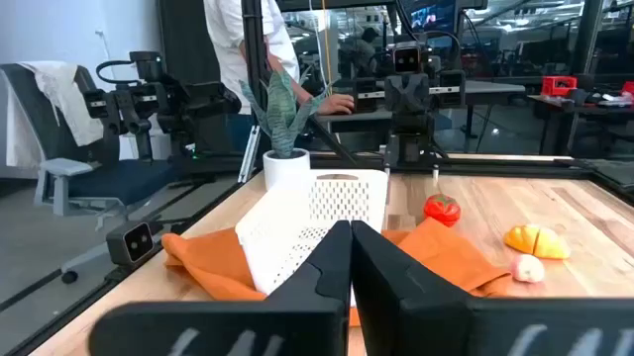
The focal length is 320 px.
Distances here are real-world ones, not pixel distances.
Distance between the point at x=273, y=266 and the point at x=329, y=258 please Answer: 0.311 m.
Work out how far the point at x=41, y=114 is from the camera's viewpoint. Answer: 1.532 m.
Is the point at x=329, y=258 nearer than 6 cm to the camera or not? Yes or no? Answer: No.
